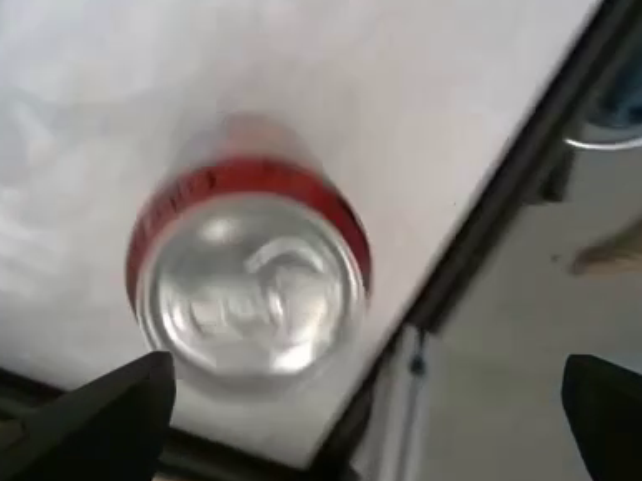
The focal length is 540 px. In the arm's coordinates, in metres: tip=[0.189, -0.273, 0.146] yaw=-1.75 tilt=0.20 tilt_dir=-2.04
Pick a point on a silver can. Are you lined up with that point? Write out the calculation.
Silver can: pixel (250, 247)
Spot straight below the gripper: (323, 325)
Offset right in the picture ≈ -0.016 m
Offset up in the picture ≈ 0.020 m
Picture right, in the arm's axes = (cos(yaw), sin(yaw)) = (cos(-1.75), sin(-1.75)) = (-0.178, -0.984)
Picture up, in the arm's axes = (-sin(yaw), cos(yaw)) = (0.984, -0.178)
Move = offset right * picture right + offset up * picture up = -0.016 * (-0.178, -0.984) + 0.020 * (0.984, -0.178) = (0.023, 0.012) m
Target = tip + move = (0.189, -0.273) + (0.023, 0.012) = (0.212, -0.261) m
Distance to move = sqrt(0.023^2 + 0.012^2) = 0.026 m
Lined up (within 0.02 m)? 0.026 >= 0.02, so no
